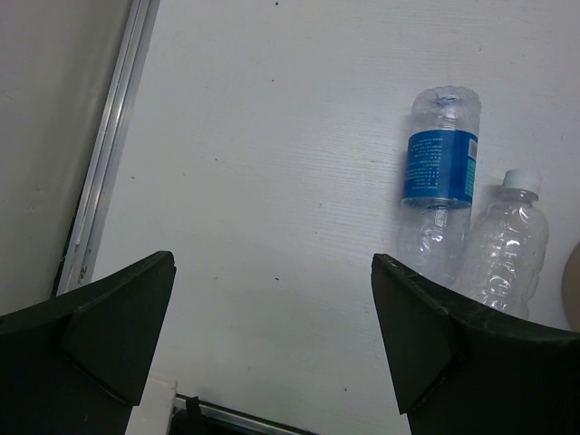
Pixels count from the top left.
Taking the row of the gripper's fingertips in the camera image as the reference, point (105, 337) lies below it.
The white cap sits 29 centimeters from the gripper's fingertips.
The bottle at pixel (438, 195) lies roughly 22 centimeters from the fingertips.
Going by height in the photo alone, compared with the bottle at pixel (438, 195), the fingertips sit lower.
